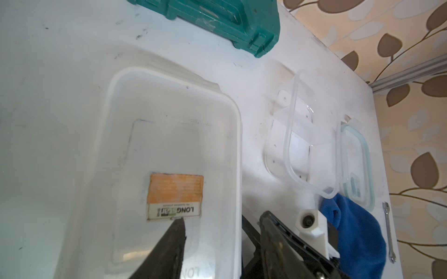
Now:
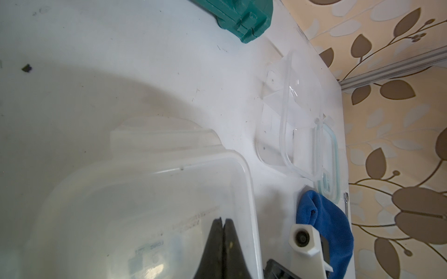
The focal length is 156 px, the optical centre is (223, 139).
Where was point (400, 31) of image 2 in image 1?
[434, 24]
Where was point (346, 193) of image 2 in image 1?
[385, 203]
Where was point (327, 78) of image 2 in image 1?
[353, 82]
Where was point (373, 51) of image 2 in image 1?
[405, 48]
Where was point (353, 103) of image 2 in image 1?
[389, 105]
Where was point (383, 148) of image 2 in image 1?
[432, 152]
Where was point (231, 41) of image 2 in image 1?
[246, 57]
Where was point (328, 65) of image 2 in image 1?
[353, 69]
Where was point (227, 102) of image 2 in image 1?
[243, 107]
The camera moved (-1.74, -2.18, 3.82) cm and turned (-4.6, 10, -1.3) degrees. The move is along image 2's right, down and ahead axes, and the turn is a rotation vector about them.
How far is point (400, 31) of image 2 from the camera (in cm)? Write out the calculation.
In image 1: (434, 24)
Lens distortion: small, but non-square pixels can throw off triangulation
Depth by eye ≈ 45.8 cm
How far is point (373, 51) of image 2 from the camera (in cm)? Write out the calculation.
In image 1: (405, 48)
Lens distortion: small, but non-square pixels can throw off triangulation
Depth by eye ≈ 53.0 cm
